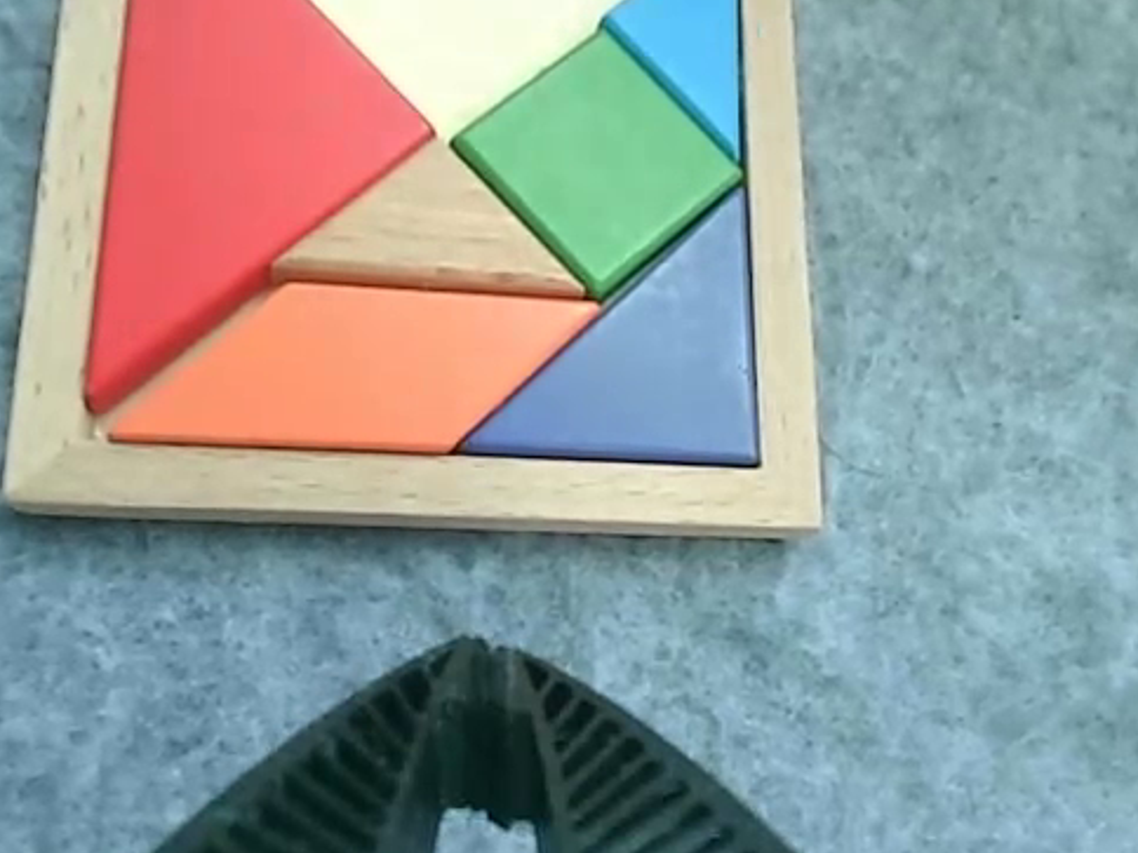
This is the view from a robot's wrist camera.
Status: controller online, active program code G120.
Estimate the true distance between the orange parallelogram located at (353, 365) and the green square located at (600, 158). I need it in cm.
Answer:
About 5.5 cm
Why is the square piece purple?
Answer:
The square piece is actually green, not purple.
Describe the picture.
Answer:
A dark ribbed gripper points toward a wooden tray of colourful tangram pieces on a mottled grey-blue surface.
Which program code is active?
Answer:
The active program code is G120.
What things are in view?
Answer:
Tangram pieces, wooden tray, gripper fingers, grey surface
